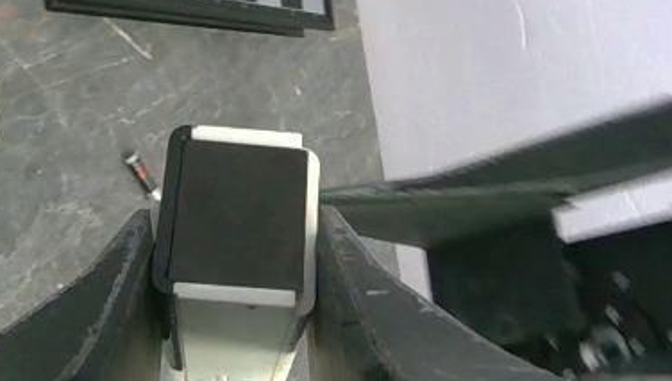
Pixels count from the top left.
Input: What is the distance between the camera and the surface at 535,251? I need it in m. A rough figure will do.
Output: about 0.26 m
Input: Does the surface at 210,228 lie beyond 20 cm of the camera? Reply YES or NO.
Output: NO
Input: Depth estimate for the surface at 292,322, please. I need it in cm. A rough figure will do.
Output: about 13 cm
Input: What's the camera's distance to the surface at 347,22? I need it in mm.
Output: about 848 mm
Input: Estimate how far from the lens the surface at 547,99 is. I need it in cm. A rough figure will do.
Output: about 83 cm
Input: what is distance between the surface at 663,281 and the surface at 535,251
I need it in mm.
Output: about 38 mm
